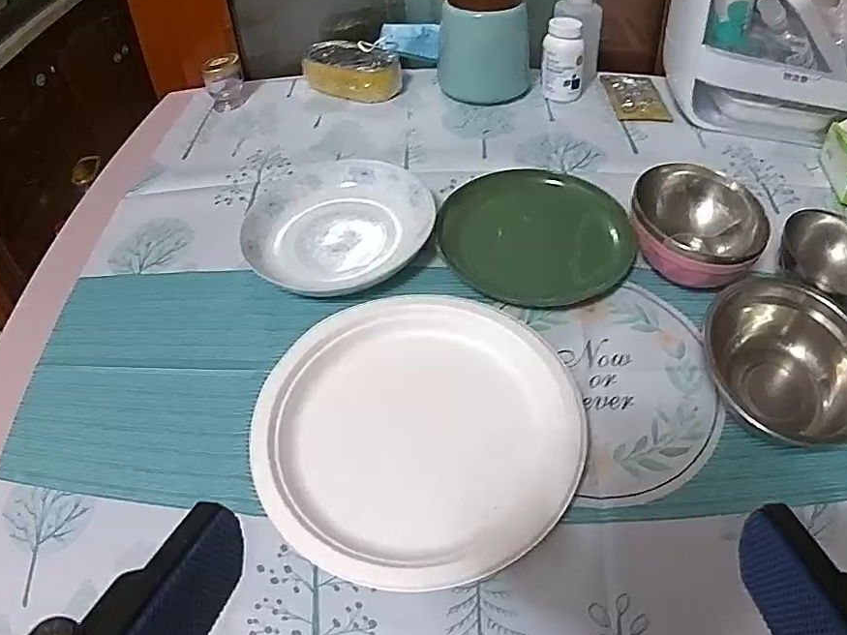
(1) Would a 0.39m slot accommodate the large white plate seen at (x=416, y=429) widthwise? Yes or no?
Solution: yes
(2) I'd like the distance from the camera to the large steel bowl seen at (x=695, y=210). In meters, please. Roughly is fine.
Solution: 0.49m
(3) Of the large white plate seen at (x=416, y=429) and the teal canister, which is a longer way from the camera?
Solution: the teal canister
